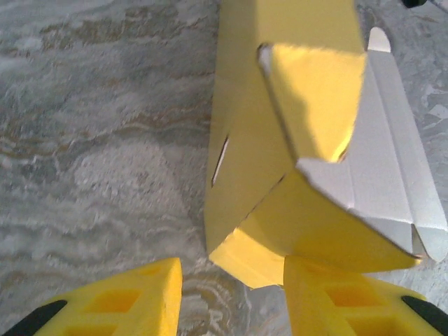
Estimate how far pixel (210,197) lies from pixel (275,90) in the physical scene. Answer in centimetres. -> Around 10.2cm
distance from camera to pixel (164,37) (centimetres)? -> Around 24.0cm
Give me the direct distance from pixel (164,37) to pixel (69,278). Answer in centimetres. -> Around 20.0cm
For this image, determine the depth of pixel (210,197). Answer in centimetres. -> Around 16.4cm
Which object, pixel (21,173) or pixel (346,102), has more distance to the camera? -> Pixel (21,173)
